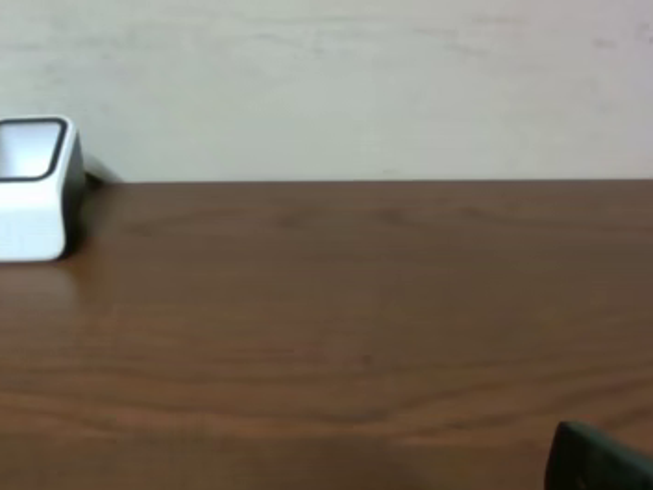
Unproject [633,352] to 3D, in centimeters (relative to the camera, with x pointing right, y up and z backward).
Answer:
(18.7, -6.7, -40.2)

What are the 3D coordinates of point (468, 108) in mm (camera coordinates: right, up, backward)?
(131, 128, -600)

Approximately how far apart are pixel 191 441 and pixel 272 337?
10.2cm

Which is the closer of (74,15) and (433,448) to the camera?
(433,448)

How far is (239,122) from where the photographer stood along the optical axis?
0.590 metres

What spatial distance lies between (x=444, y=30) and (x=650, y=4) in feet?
0.557

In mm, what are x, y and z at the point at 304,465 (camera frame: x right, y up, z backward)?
(-12, -112, -303)

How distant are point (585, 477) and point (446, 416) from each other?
0.849 ft

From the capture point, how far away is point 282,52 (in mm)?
561

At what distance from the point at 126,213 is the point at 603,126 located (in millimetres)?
460

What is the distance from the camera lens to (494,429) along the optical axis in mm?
335

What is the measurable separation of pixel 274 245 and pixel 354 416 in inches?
8.01

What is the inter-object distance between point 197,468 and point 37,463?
0.084 metres

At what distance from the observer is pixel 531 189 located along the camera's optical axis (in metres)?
0.623

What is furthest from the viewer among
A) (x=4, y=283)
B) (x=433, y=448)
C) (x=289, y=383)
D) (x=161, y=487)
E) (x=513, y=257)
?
(x=513, y=257)

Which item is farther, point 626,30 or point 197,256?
point 626,30

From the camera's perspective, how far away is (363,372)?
1.211ft

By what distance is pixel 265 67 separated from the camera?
0.566 m

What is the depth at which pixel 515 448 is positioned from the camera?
32.4 cm

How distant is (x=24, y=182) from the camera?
0.444m

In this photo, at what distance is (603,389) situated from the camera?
370 millimetres

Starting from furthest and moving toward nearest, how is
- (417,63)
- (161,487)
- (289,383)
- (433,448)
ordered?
(417,63) > (289,383) > (433,448) > (161,487)

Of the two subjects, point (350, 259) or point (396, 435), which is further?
point (350, 259)
